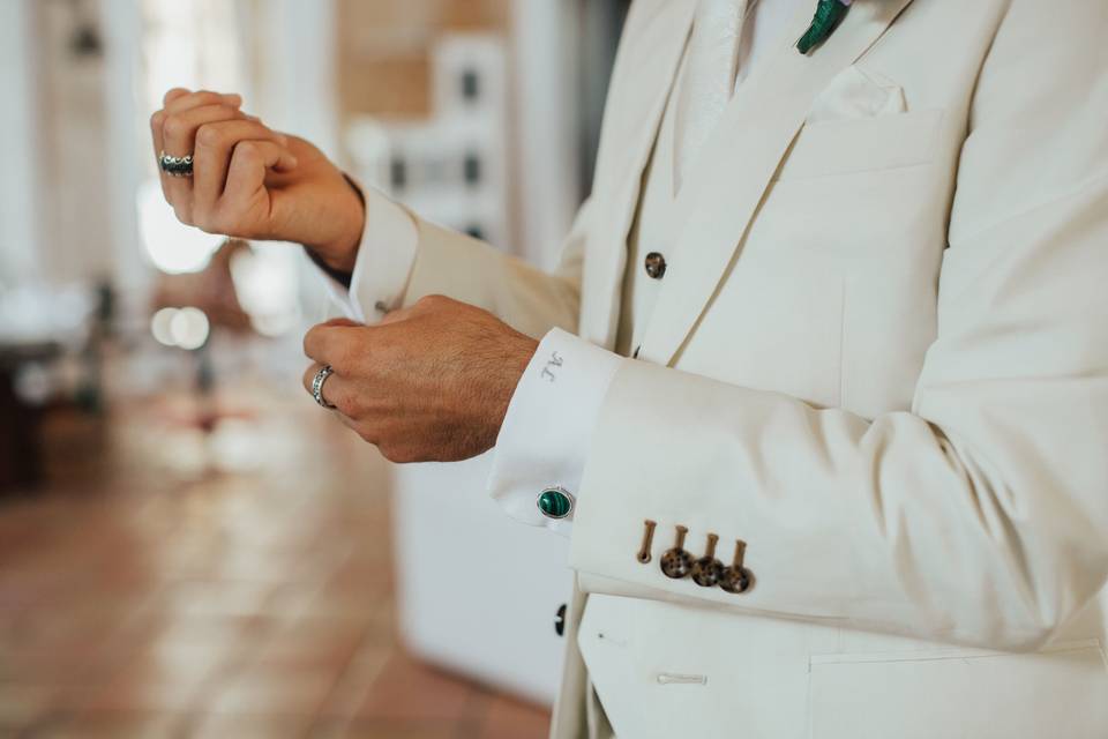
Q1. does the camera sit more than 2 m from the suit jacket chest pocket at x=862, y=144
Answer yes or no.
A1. no

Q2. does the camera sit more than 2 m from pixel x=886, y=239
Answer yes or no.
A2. no

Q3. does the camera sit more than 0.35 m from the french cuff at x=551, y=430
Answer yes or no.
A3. yes

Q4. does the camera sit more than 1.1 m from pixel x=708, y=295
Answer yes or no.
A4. no

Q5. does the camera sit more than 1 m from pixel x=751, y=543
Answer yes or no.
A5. no

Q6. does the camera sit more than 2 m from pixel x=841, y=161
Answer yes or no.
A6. no

